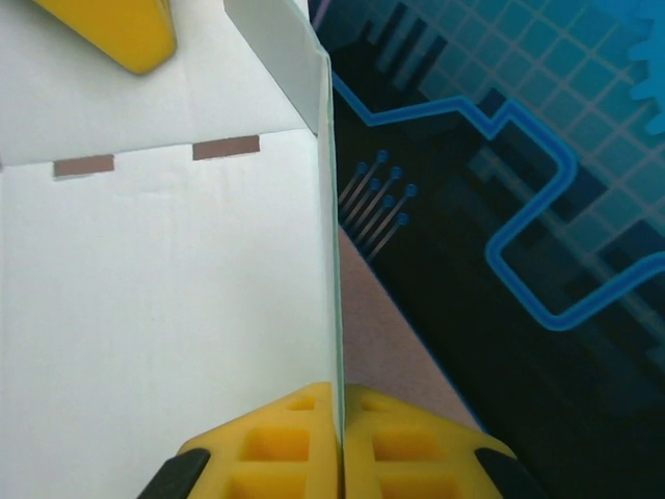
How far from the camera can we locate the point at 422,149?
0.56m

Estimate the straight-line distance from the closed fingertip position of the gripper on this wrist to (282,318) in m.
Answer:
0.03

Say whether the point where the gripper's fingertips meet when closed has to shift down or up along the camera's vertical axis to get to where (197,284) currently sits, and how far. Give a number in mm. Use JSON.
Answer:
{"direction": "up", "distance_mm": 26}

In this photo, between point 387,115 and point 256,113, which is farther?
point 387,115

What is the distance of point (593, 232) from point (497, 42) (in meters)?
0.24

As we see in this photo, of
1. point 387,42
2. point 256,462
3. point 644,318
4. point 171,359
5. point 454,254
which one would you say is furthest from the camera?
point 387,42

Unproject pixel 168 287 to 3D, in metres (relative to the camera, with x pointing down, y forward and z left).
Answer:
(0.010, 0.115, 0.047)

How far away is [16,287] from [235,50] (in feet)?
0.31

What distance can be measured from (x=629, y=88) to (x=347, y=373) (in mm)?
408

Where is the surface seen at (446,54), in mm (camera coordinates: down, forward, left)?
(-255, 518, -144)

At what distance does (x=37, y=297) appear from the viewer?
0.383 feet

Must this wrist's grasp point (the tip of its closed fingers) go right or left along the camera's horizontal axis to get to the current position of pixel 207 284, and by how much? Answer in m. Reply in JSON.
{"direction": "left", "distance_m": 0.037}

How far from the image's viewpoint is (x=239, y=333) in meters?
0.11

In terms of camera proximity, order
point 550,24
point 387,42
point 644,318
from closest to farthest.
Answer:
point 644,318
point 550,24
point 387,42

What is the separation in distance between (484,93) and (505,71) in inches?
1.25

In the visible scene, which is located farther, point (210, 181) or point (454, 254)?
point (454, 254)

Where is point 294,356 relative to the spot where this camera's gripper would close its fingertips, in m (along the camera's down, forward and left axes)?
(-0.007, 0.018, 0.012)

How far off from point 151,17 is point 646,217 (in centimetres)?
44.6

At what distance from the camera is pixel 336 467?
59mm

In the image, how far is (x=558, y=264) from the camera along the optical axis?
0.45 meters

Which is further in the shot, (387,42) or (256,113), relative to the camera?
(387,42)

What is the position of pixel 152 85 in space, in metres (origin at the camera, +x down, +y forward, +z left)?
(-0.048, 0.116, 0.052)

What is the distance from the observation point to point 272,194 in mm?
115

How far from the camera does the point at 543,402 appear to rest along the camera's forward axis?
0.47 metres

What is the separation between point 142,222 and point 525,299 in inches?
18.17

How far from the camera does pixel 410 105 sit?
563mm

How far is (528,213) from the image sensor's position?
0.46 metres
